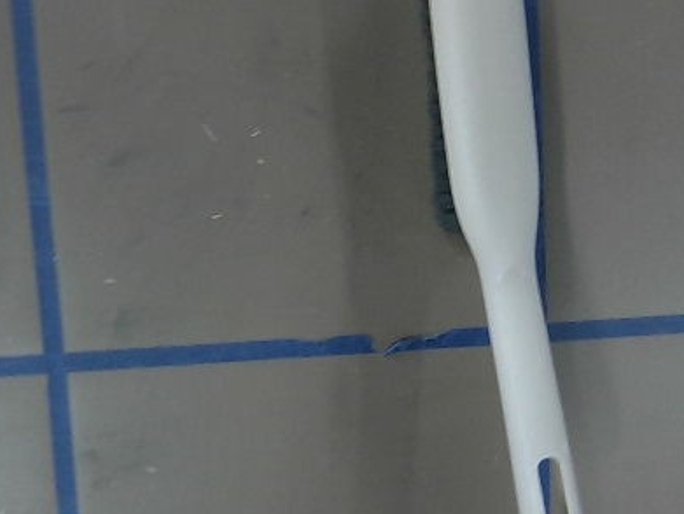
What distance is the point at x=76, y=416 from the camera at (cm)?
38.4 cm, roughly.
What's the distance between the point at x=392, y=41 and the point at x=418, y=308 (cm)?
Best guess: 12.9 cm.
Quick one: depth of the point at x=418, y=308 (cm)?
40.1 cm or so.
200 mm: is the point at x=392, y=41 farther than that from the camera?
yes
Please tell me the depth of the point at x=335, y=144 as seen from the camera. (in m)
Approximately 0.388 m.
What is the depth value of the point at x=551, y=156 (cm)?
Estimated at 40.1 cm.
